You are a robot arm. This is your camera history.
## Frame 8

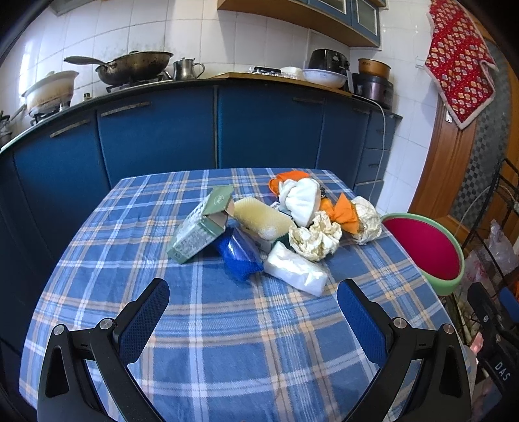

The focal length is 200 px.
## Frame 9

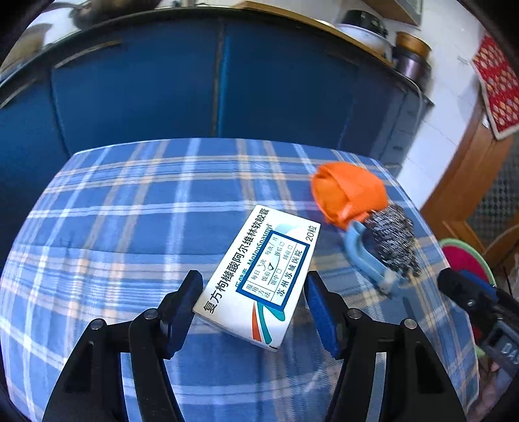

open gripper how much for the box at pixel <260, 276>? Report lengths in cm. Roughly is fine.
roughly 5 cm
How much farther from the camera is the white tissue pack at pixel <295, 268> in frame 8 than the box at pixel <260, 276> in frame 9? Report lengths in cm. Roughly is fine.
9 cm
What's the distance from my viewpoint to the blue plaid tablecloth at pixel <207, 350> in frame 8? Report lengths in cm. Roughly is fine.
roughly 15 cm
